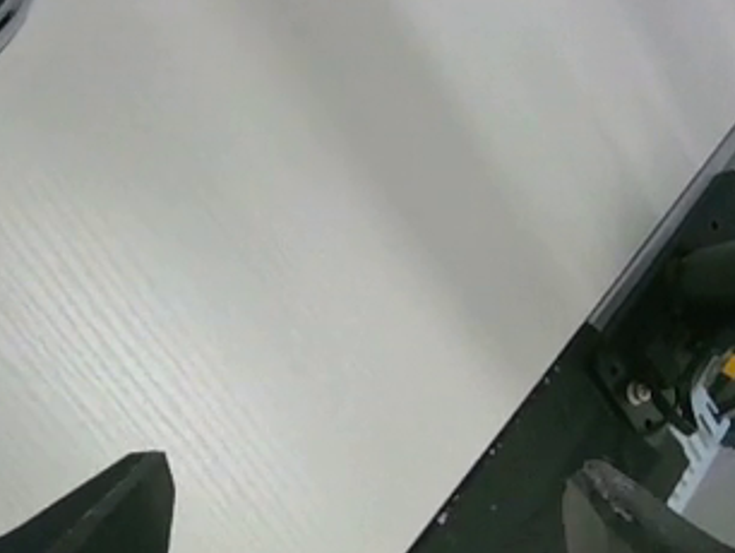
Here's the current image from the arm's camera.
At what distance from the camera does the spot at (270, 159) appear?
about 41.7 cm
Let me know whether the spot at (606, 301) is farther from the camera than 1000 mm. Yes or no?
no
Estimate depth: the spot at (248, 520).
about 38.0 cm
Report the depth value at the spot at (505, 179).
about 50.4 cm
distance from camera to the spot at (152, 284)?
about 37.4 cm
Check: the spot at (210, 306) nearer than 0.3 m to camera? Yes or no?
no
